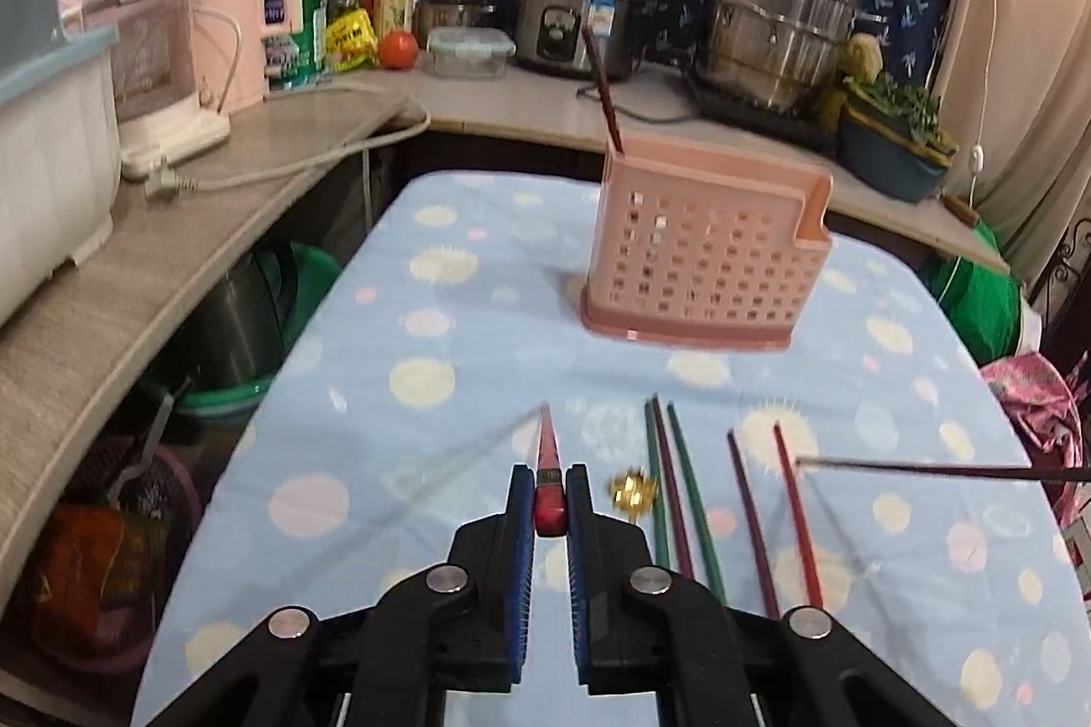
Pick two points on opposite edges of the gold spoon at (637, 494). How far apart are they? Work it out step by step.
True size ≈ 3.1 cm
Endpoints: (614, 476), (654, 507)
Size in the image = √((654 − 614)² + (507 − 476)²) = 51 px
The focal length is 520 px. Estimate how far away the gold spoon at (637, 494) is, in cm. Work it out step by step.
Distance from the camera = focal length × true size ÷ size in the image = 520 × 3.1 ÷ 51 = 31.6 cm
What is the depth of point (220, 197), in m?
0.381
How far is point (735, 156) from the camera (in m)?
0.361
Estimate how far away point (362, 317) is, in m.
0.389
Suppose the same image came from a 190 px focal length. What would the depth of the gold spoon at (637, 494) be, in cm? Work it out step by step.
Distance from the camera = focal length × true size ÷ size in the image = 190 × 3.1 ÷ 51 = 11.5 cm
